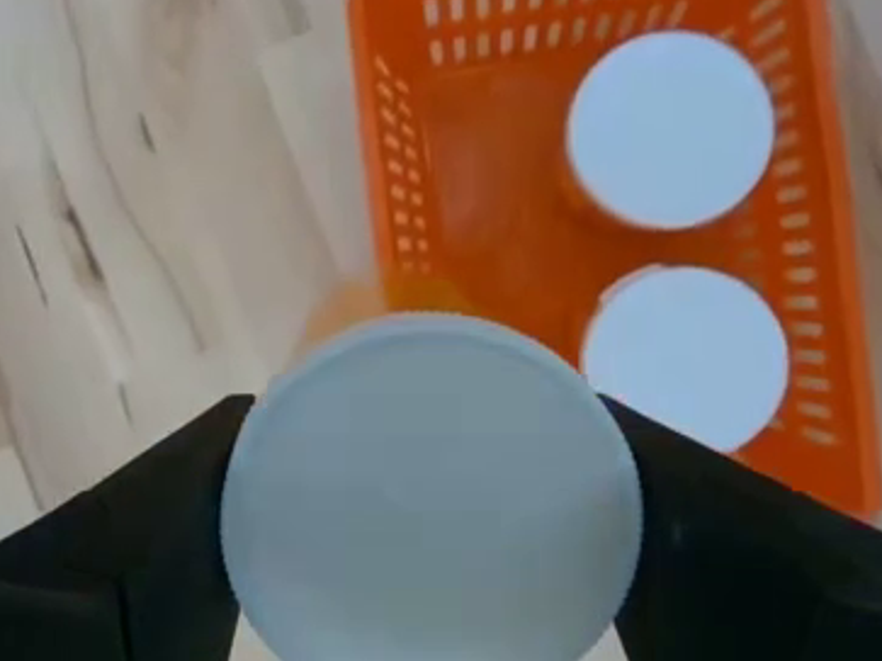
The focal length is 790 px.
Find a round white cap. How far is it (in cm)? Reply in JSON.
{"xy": [681, 343], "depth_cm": 17.8}
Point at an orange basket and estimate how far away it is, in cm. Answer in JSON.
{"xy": [482, 27], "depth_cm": 22.3}
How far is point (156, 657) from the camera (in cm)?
6.8
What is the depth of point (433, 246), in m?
0.249
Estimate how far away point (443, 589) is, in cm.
8.7
